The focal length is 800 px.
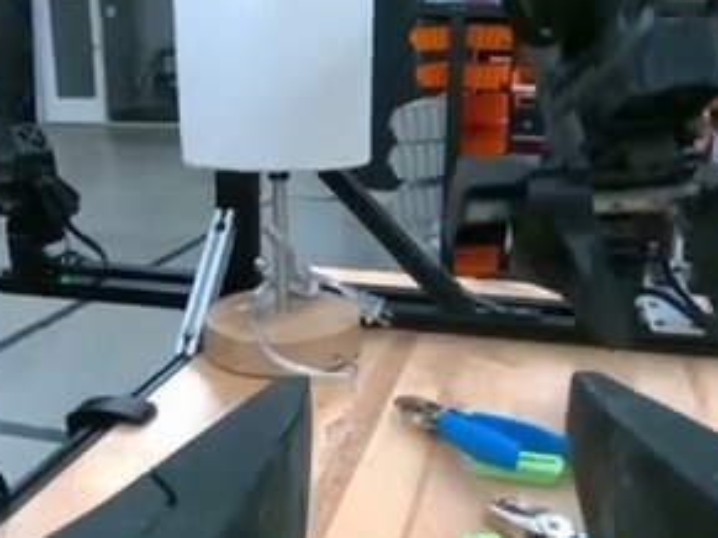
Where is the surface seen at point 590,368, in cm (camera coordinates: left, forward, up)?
(-19.8, 68.2, -8.6)

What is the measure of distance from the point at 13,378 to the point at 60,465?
2354mm

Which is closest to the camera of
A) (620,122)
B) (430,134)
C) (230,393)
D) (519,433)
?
(620,122)

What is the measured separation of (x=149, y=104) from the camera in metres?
5.52

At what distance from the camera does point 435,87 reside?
9.105 ft

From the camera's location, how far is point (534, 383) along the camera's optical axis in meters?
0.65

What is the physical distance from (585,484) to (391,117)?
288.4cm

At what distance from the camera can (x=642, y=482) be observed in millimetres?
83

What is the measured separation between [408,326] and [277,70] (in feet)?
0.95

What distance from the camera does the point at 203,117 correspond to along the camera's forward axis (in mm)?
616

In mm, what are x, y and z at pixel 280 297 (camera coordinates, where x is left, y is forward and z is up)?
(70, 712, -25)

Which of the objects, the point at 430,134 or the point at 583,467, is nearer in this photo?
the point at 583,467

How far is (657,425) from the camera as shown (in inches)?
3.40

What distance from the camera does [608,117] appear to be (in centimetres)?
37.4

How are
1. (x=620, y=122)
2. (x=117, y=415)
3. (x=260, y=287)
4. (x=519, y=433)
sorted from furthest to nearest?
(x=260, y=287)
(x=117, y=415)
(x=519, y=433)
(x=620, y=122)

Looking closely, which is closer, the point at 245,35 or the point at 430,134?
the point at 245,35

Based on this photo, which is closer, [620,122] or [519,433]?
[620,122]

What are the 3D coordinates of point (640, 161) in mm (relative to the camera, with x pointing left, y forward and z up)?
(-133, 376, 51)

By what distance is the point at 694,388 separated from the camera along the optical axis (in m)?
0.64

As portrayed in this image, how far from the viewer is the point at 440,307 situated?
2.513 feet

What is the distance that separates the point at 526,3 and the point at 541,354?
387 millimetres

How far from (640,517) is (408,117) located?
110.33 inches

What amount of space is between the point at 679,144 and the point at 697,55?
0.05 m
